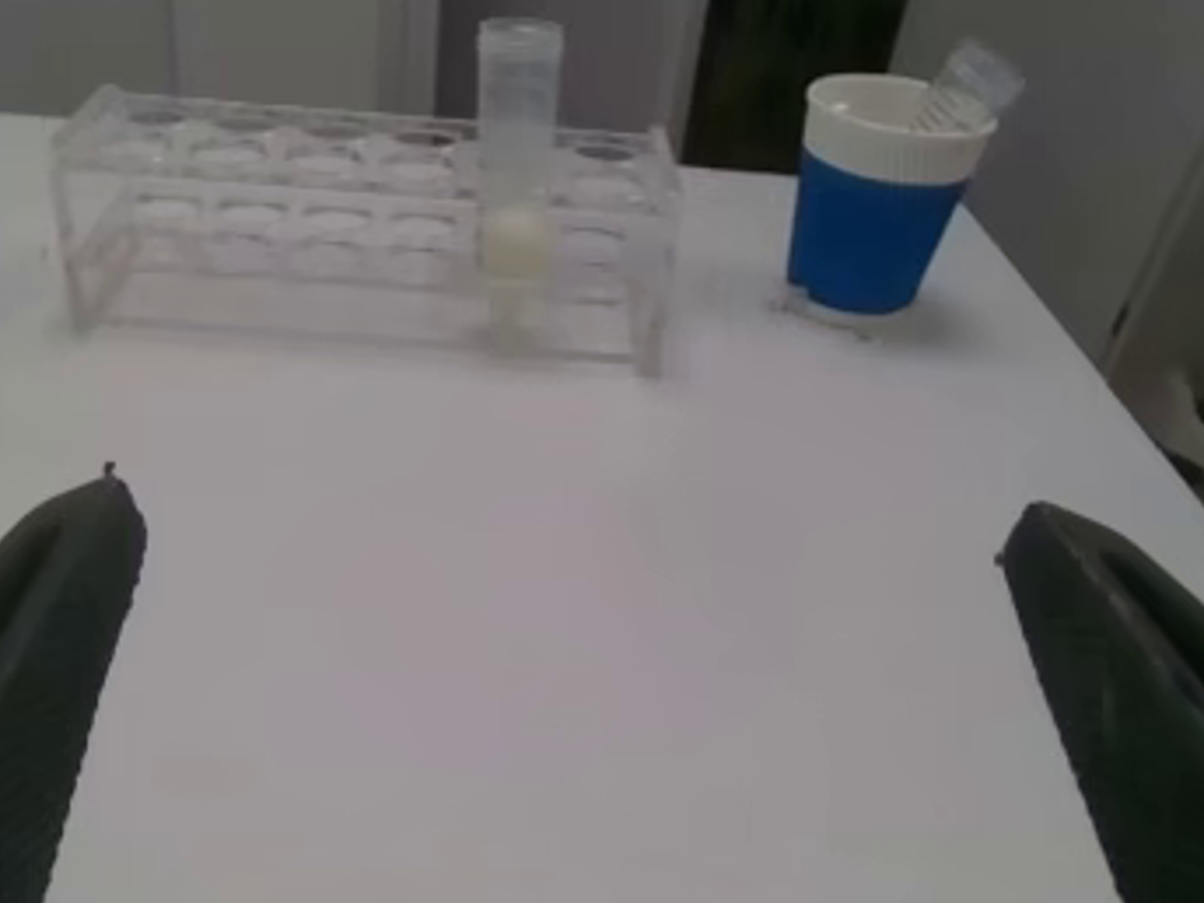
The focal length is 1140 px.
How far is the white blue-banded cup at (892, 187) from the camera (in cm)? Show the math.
Real span ≈ 10.1 cm
Edge pixels: (877, 312), (906, 80)
Apparent span = √((906 − 877)² + (312 − 80)²) = 234 px
Depth = focal length × real span ÷ apparent span = 1140 × 10.1 ÷ 234 = 49.2 cm
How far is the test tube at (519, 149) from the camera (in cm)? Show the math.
Real span ≈ 9.4 cm
Edge pixels: (519, 19), (519, 285)
Apparent span = 285 − 19 = 266 px
Depth = focal length × real span ÷ apparent span = 1140 × 9.4 ÷ 266 = 40.3 cm
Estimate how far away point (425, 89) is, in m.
1.074
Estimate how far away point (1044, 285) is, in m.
1.538
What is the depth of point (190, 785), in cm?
28.3
